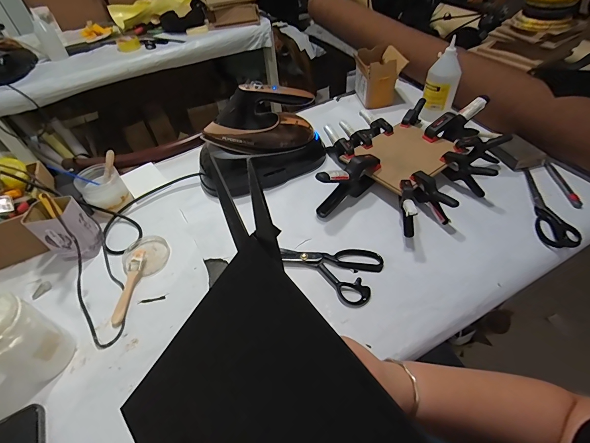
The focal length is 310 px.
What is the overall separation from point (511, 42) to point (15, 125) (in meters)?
2.004

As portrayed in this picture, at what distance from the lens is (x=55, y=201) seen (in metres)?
0.548

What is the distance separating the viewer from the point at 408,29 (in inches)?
38.37

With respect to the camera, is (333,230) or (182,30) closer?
(333,230)

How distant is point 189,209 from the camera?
2.228 feet

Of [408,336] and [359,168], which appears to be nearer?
[408,336]

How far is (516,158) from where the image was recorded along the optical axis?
0.680m

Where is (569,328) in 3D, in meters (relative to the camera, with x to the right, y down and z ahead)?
(0.985, 0.384, 1.119)

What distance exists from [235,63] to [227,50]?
59.3cm

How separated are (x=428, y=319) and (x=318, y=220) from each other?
270 millimetres

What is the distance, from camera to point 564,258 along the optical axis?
55.8 cm

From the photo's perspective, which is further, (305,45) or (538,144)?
(305,45)

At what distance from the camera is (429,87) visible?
0.797 m

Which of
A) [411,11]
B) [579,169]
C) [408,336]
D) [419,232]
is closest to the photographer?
[408,336]

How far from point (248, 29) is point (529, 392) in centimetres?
175.0

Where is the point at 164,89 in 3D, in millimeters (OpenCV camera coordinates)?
(-824, -830, 1955)

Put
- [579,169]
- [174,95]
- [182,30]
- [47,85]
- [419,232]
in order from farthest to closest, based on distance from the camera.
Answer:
1. [174,95]
2. [182,30]
3. [47,85]
4. [579,169]
5. [419,232]

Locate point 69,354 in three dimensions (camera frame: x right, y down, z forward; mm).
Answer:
(-350, 206, 481)

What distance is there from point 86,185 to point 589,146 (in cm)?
105.2

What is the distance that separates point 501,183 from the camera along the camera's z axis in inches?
25.73

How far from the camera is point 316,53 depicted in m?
2.079

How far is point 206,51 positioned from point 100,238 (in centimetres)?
124.4

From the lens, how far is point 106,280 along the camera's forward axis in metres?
0.570
